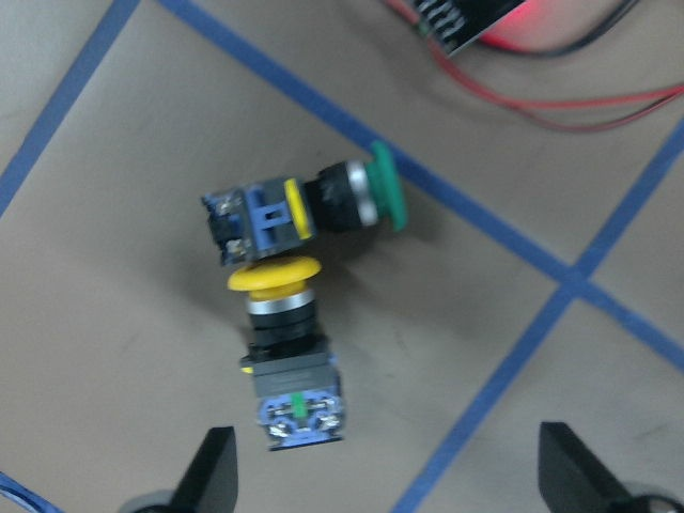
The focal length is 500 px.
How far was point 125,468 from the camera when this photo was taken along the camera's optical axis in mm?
228

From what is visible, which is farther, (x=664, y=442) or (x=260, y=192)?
(x=664, y=442)

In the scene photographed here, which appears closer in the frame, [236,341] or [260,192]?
[260,192]

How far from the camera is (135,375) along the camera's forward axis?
224 mm

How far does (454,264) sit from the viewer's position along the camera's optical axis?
0.219m

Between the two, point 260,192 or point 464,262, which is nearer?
point 260,192

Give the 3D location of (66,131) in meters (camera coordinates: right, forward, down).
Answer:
(-0.120, 0.214, -0.055)

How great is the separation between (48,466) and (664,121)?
31.6 cm

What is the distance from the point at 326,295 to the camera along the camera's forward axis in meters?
0.221

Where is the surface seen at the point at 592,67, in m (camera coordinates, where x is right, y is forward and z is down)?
(0.105, 0.210, -0.081)

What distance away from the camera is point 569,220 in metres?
0.217

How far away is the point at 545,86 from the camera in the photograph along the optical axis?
0.211 m

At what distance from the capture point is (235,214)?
0.191 m

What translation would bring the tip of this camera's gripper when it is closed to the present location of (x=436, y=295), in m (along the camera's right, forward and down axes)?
(0.028, 0.060, -0.041)

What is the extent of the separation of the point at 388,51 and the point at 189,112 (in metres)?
0.089

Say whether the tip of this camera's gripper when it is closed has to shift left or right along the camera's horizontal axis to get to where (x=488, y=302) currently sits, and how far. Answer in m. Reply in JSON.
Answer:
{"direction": "right", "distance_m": 0.052}

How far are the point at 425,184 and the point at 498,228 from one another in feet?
0.122

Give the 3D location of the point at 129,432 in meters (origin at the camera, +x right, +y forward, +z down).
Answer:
(-0.098, 0.227, 0.080)

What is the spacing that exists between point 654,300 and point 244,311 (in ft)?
0.599

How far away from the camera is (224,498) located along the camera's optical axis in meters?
0.132

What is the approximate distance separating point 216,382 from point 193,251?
0.196 feet

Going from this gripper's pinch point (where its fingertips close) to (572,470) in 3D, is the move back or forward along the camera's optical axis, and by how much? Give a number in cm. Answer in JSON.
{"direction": "back", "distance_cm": 3.7}

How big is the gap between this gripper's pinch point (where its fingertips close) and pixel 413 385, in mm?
67

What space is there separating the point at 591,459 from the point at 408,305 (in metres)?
0.108

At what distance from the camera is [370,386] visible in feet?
0.736
